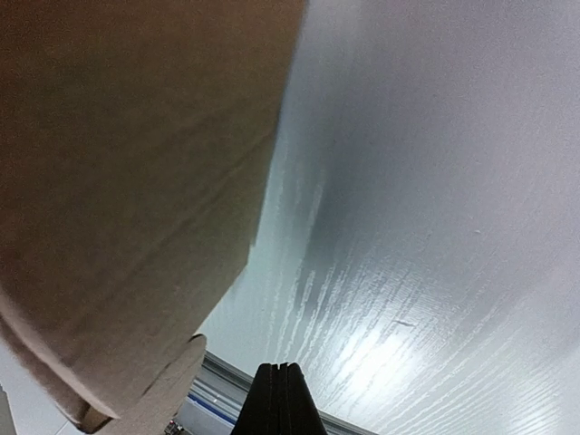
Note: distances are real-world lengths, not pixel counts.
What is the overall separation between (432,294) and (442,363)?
0.035m

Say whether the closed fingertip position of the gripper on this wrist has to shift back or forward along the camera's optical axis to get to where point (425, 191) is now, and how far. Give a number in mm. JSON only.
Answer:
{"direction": "back", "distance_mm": 31}

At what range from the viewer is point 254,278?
11.0 centimetres

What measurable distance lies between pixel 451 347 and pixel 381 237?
0.156ft

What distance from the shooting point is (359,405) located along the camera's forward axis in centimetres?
13.4

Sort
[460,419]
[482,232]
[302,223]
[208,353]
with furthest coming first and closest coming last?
[208,353] > [460,419] > [302,223] > [482,232]

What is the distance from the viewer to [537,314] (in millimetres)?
62

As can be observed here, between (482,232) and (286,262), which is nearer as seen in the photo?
(482,232)

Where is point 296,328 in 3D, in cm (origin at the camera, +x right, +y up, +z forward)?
(0.5, -4.3, 11.6)

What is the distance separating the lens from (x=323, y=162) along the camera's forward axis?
0.233ft

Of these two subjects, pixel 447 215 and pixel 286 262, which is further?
pixel 286 262

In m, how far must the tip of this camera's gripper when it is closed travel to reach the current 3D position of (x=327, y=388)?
0.057

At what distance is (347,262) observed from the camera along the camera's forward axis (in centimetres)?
8.4

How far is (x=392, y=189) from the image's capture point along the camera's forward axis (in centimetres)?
6.6

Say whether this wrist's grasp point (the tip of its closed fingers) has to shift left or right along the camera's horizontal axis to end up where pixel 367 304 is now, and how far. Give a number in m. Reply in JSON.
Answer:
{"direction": "right", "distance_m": 0.026}

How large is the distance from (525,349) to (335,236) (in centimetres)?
7.1

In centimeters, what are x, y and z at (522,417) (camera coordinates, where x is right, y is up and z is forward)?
(10.2, -8.5, 8.6)

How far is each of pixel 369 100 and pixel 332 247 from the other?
4.2 centimetres

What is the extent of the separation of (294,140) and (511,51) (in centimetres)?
5.1

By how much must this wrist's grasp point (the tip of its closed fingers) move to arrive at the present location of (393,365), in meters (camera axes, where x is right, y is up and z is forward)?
(0.042, -0.003, 0.009)

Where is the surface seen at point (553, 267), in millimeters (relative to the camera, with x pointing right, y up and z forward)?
(64, -12, 54)

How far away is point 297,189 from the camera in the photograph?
0.079 metres

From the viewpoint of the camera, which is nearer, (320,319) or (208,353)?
(320,319)

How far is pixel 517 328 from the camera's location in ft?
0.223

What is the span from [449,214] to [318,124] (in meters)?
0.035

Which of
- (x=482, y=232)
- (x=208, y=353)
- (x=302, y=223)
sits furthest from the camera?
(x=208, y=353)

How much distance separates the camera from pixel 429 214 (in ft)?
0.213
